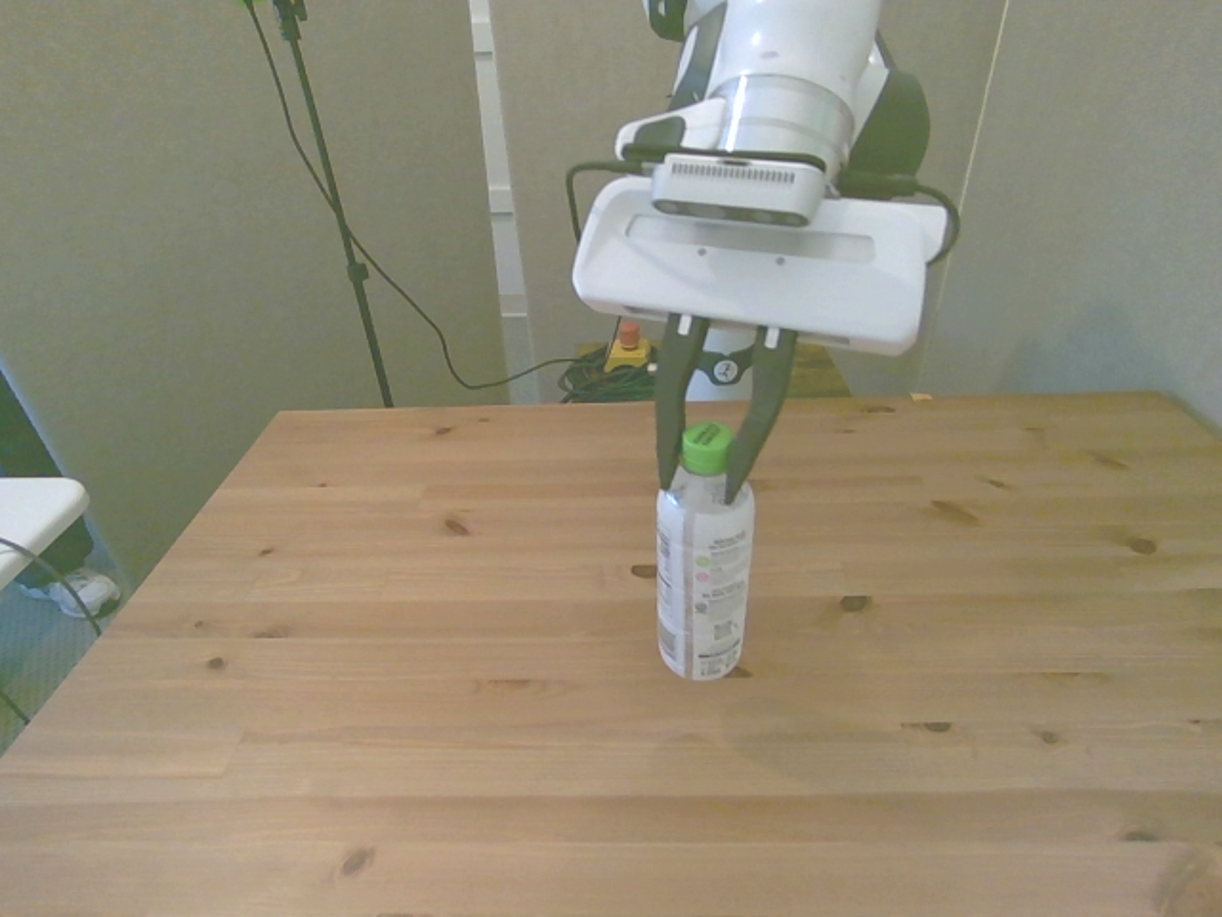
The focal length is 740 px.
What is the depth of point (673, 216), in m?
0.432
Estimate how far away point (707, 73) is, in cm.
45.9
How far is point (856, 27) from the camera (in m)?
0.404
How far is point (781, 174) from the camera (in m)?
0.404
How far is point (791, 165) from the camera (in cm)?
39.7
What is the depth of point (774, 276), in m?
0.406
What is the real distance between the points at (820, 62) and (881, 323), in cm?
14.4
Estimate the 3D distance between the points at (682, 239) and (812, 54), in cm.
11.6
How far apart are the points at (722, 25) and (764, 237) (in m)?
0.149
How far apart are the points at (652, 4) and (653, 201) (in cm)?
49.0
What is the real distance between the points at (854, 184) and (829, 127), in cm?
3.4
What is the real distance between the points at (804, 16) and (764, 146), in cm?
7.5
